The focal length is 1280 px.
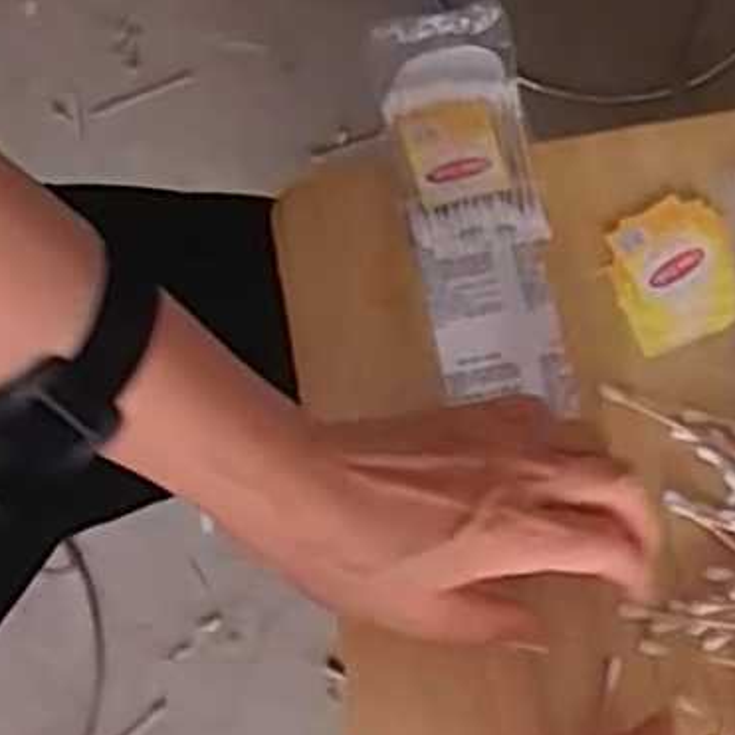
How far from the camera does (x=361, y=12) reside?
1.106 m

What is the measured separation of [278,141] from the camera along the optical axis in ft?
3.485

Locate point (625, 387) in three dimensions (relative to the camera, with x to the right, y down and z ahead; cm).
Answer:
(10.7, 0.8, 52.9)

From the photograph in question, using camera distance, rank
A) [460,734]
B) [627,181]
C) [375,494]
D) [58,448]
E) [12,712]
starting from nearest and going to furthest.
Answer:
[58,448] → [375,494] → [460,734] → [627,181] → [12,712]

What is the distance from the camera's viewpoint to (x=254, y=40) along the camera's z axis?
3.597 feet

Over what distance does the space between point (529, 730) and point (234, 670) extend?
0.514 metres

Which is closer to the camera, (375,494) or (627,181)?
(375,494)

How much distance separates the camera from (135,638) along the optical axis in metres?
0.992

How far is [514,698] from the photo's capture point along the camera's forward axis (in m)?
0.502

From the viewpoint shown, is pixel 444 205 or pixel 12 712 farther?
pixel 12 712

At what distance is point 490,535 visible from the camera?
433 millimetres

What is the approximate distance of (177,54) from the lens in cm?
109.1

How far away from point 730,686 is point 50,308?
29.4 centimetres

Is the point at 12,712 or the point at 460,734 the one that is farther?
the point at 12,712

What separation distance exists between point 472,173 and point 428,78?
5.2 centimetres

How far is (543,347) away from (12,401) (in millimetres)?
236

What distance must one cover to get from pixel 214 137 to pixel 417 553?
2.298 feet

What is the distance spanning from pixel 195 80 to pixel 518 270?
0.616 metres

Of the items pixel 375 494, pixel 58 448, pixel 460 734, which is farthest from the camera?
pixel 460 734

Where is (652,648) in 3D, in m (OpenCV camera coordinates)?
(0.111, 0.108, 0.502)

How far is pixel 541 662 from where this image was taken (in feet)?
1.654

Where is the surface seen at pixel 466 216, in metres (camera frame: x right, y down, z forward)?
(0.042, -0.064, 0.542)

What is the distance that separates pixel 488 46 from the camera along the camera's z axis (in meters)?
0.562
